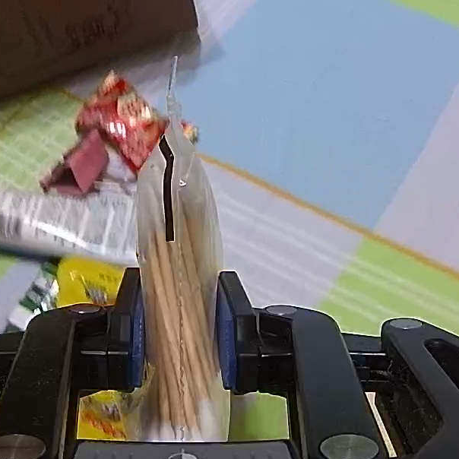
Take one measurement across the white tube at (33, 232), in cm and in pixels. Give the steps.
True size ≈ 3.5 cm
Edges: (33, 193), (33, 260)
Size in pixels = 260 − 193 = 67 px
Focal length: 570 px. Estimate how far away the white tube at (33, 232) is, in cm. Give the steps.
Depth = focal length × true size ÷ size in pixels = 570 × 3.5 ÷ 67 = 29.8 cm
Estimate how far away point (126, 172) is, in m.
0.313
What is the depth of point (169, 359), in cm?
13.1
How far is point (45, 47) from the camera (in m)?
0.332
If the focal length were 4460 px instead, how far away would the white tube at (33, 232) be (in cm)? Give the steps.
Depth = focal length × true size ÷ size in pixels = 4460 × 3.5 ÷ 67 = 233.0 cm
